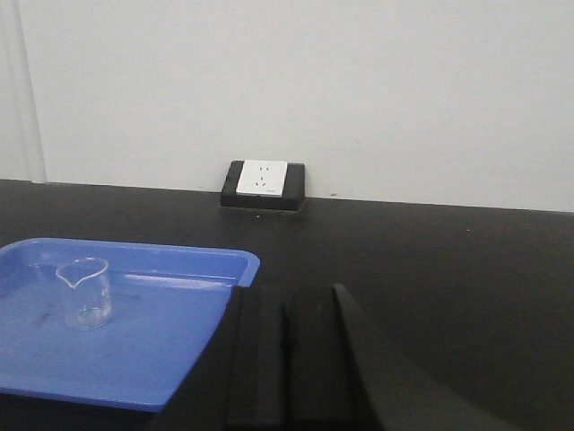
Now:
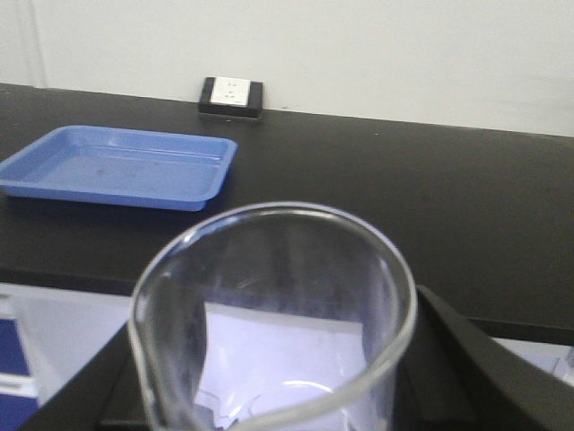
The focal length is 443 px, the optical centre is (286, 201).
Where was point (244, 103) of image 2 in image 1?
[279, 192]
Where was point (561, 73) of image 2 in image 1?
out of view
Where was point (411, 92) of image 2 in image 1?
[510, 169]
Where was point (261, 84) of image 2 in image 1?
[302, 167]
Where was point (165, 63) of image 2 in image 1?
[182, 146]
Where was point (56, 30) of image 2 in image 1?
[56, 114]
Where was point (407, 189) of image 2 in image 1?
[557, 340]
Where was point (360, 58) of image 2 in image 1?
[433, 127]
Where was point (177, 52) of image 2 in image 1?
[196, 133]
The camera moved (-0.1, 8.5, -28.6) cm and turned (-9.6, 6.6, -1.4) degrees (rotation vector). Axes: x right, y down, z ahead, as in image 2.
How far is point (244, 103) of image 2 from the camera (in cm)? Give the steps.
Same point in image 1: (279, 192)
Lens distortion: small
With the camera's turn undone = (279, 192) rotated by (9.6, -6.6, 1.4) degrees = (228, 115)
Parallax in x = 228 − 244 = -16 px
Pixels from centre = 228 − 286 = -58 px
Depth = (focal length × move right − pixels from centre × move ahead) ÷ parallax = (443 × (-0.1) − (-58) × (-28.6)) ÷ (-16) = (-44.3 − 1658.8) ÷ (-16) = -1703.1 ÷ (-16) = 106.4 cm
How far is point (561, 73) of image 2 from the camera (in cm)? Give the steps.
Same point in image 1: out of view, so can't triangulate
Depth ≈ 105.1 cm
